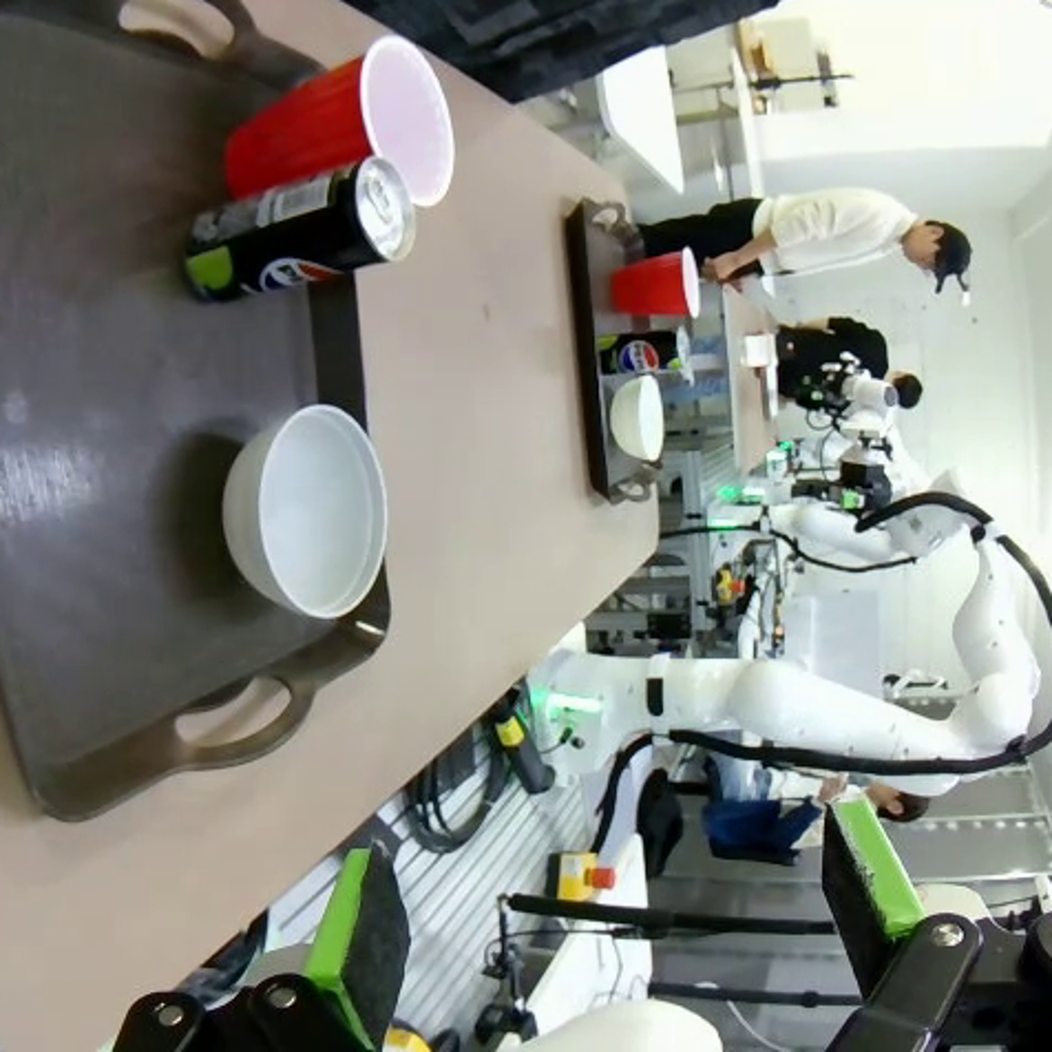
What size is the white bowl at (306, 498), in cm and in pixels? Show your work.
Real span ≈ 11.5 cm
Opposite edges: (304, 407), (304, 613)
Span in the image = 613 − 407 = 206 px
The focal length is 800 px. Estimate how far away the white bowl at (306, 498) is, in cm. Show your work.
Distance = focal length × real span ÷ span in the image = 800 × 11.5 ÷ 206 = 44.7 cm
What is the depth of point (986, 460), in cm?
490.5
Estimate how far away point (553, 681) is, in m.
1.225
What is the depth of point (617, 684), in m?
1.195
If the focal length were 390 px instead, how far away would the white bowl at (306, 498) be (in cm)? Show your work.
Distance = focal length × real span ÷ span in the image = 390 × 11.5 ÷ 206 = 21.8 cm
